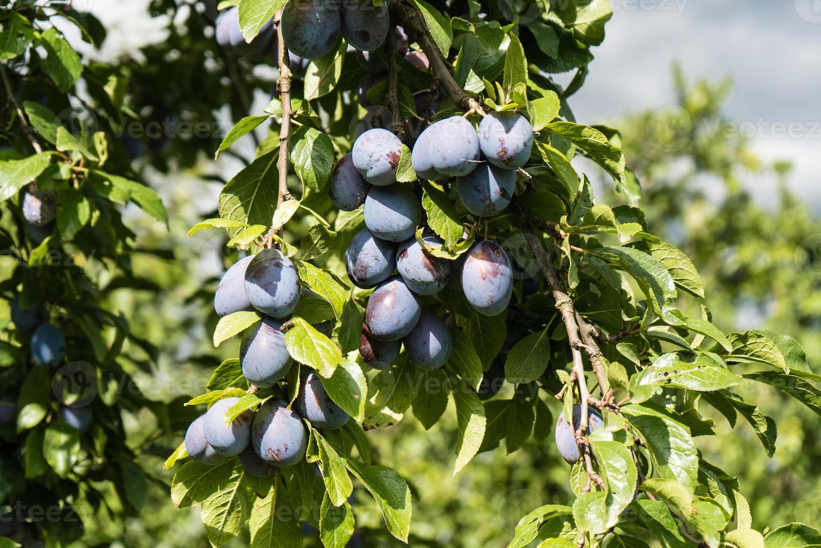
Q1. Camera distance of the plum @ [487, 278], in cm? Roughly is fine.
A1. 64 cm

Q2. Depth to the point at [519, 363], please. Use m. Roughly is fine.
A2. 0.70 m

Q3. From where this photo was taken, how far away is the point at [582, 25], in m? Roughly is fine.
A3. 0.82 m

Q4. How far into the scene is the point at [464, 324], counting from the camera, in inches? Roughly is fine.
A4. 29 in

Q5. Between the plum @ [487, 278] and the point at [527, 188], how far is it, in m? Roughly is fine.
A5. 0.08 m

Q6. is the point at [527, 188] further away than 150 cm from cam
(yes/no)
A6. no

